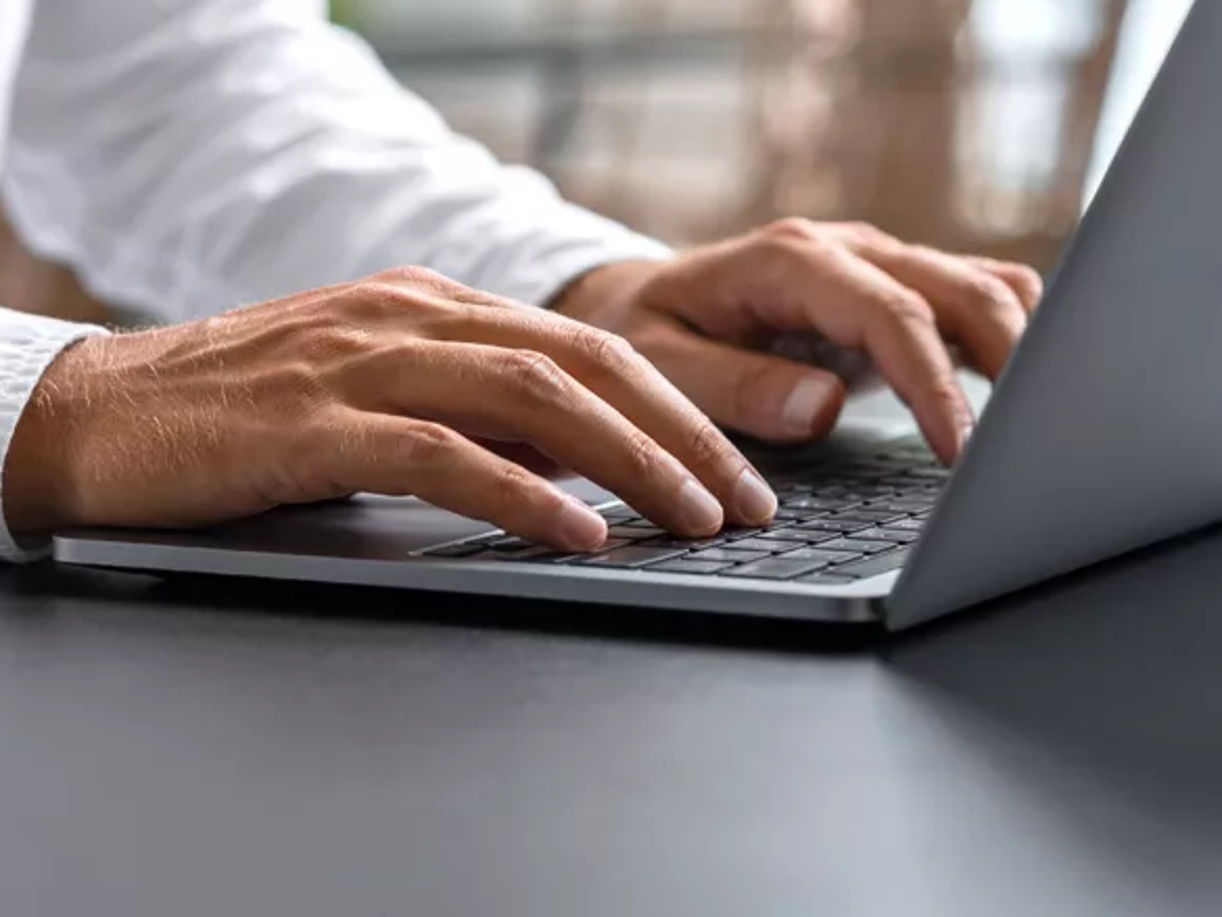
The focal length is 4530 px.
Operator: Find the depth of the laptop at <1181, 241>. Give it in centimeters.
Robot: 99.0 centimeters.
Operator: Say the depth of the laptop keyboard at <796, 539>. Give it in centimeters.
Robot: 104.6 centimeters.
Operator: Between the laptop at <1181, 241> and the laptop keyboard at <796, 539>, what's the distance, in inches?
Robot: 4.9 inches.
